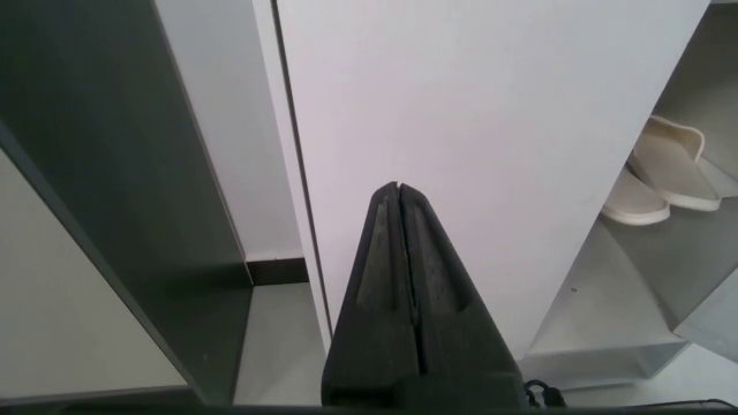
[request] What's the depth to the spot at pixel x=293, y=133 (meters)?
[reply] 0.231 m, roughly.
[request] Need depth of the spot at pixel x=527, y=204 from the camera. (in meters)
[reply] The camera is 0.280 m from the spot at pixel x=527, y=204.
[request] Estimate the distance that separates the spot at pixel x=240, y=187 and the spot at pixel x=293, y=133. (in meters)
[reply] My estimate is 0.363 m.
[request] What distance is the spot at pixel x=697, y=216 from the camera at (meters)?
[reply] Close to 0.434 m.
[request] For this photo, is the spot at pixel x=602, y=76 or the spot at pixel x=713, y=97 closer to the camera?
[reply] The spot at pixel x=602, y=76 sits closer.
